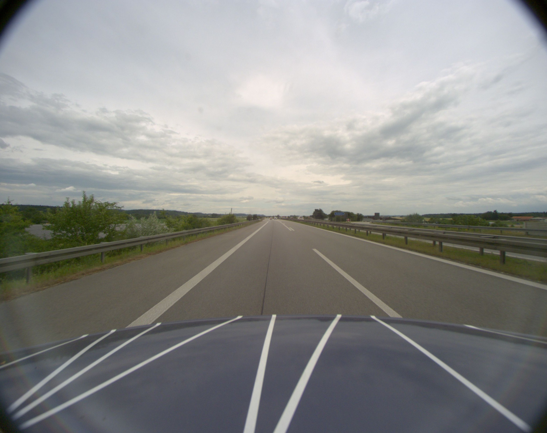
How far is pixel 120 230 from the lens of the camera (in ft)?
43.4

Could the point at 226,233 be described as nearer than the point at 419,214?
Yes

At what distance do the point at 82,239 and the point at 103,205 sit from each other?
81.4 inches

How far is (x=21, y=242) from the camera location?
865 cm

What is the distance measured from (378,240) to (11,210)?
19.2m

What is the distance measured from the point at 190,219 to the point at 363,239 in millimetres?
18328

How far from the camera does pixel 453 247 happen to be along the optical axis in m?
6.54

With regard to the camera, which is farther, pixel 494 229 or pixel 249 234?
pixel 494 229

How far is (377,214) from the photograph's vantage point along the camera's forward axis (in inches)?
2581

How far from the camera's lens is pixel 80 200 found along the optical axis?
33.0 feet

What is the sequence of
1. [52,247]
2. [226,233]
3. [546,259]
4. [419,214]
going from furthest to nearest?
[419,214], [226,233], [52,247], [546,259]

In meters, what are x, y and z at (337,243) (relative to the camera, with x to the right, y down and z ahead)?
(3.74, 1.48, 11.43)

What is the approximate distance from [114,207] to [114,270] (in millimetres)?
7792

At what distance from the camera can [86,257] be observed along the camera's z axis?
5938 millimetres

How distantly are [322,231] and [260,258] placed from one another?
1361 centimetres

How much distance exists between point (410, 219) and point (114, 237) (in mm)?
85791

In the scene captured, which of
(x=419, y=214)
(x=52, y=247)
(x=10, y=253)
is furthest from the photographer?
(x=419, y=214)

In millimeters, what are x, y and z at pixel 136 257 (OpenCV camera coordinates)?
(-5687, 1604, 7901)

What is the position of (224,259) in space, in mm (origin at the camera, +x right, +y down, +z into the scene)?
(-1959, 1619, 7572)

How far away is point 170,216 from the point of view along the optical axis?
801 inches

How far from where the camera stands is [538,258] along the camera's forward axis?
4.47 m

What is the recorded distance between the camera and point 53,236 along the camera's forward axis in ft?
31.9

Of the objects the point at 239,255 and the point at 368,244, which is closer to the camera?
the point at 239,255
